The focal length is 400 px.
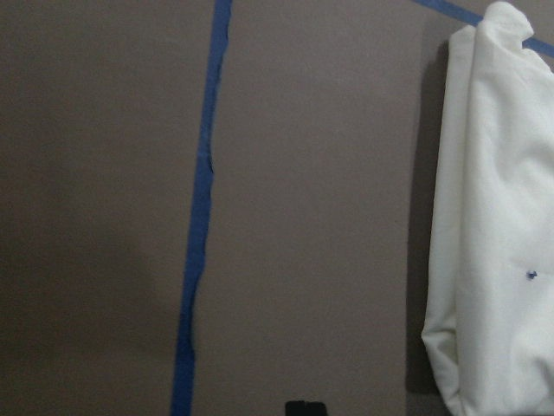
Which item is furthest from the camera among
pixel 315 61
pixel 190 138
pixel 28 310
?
pixel 315 61

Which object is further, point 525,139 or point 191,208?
point 525,139

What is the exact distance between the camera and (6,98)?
7.35 inches

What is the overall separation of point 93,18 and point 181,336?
167 millimetres

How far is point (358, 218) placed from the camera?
0.803 feet

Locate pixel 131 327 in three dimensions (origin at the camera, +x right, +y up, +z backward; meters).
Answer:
(-0.071, -0.056, -0.195)

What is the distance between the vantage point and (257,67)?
0.232 metres

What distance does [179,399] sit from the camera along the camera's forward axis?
198mm

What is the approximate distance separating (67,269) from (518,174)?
0.275m

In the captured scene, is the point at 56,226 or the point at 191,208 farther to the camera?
the point at 191,208

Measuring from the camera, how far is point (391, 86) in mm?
264

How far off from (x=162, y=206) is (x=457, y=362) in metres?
0.200

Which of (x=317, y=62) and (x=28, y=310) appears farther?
(x=317, y=62)

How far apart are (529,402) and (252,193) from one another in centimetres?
21.7

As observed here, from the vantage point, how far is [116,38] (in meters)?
0.207

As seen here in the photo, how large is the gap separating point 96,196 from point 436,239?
7.92 inches

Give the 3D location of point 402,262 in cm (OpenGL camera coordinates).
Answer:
(7.8, -3.2, -25.2)

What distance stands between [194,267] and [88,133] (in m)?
0.084

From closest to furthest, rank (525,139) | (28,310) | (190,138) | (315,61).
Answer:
(28,310) → (190,138) → (315,61) → (525,139)

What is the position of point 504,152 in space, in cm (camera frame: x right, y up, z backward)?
(15.0, 3.8, -26.6)

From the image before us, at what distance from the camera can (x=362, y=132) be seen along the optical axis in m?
0.253

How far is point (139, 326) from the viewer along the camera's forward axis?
19.6cm

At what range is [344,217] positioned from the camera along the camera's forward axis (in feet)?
0.793
